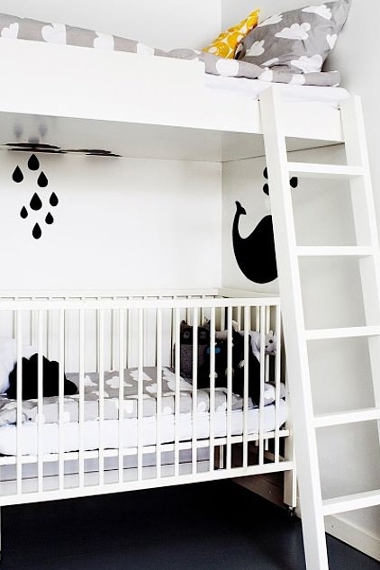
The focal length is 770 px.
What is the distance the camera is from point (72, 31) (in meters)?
2.34

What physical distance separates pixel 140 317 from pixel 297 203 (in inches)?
34.6

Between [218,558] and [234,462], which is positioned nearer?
[218,558]

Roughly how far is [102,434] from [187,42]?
76.1 inches

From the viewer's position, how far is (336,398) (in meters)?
2.93

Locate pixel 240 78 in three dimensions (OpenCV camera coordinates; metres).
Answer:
(0.17, -0.69, 2.55)

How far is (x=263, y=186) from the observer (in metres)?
3.39

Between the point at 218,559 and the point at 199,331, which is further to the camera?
the point at 199,331

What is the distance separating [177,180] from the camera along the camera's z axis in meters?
3.64

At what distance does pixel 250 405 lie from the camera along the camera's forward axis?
2961mm

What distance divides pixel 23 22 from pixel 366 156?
3.93 feet

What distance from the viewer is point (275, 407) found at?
2.98 meters

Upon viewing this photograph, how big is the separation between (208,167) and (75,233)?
29.1 inches

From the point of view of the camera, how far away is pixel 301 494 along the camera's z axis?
2.43m

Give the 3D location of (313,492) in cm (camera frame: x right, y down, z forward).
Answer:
(38, 63, 236)

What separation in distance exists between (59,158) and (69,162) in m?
0.05

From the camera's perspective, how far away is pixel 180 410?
284 centimetres

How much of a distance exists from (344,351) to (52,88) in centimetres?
142

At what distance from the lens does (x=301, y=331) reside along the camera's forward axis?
241 cm

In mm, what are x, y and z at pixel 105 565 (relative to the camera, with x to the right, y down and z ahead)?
(-284, 943, 2643)

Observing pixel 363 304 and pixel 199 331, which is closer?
pixel 363 304
